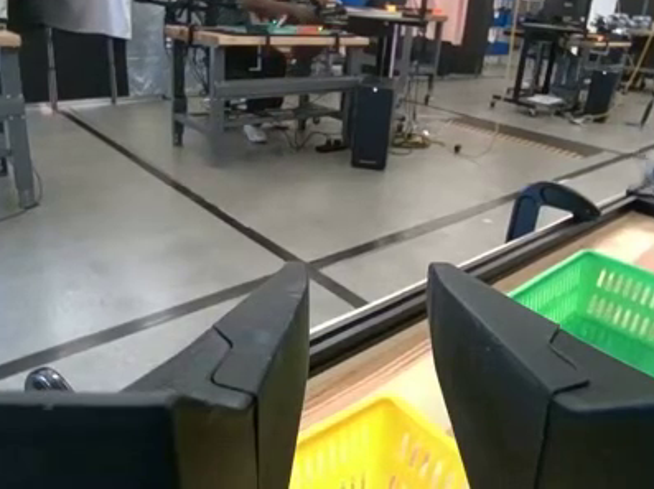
What's the distance from my viewpoint to the yellow bin at pixel (376, 447), in millimeters? Digits only.
262
How far should the hand move laterally to line up with the green bin at pixel (639, 315), in millimeters? Digits only. Positive means left.
-243
Depth estimate for the green bin at pixel (639, 315), please. Answer in millimeters. Digits only.
429
Up or down, in the image from the gripper's camera, to point the fingers at the yellow bin at pixel (376, 447)?
down
Where does the green bin at pixel (639, 315) lie vertically with respect to the gripper's line of approach, according to the wrist camera, in millimeters? Digits only. Positive means down.
+181
Measure the sideways offset of the yellow bin at pixel (376, 447) from the jaws. Answer in millimeters. Digits only. Positive means left.
-14
